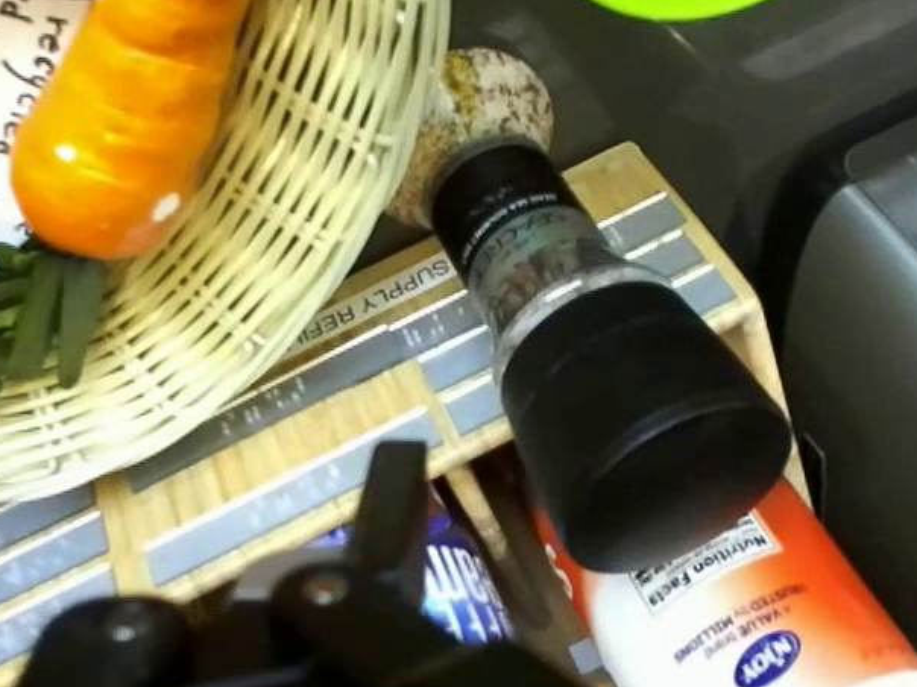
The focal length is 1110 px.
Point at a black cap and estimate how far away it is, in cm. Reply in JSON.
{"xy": [639, 419], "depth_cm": 23.7}
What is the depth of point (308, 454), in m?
0.327
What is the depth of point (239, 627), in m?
0.118
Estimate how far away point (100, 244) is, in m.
0.251
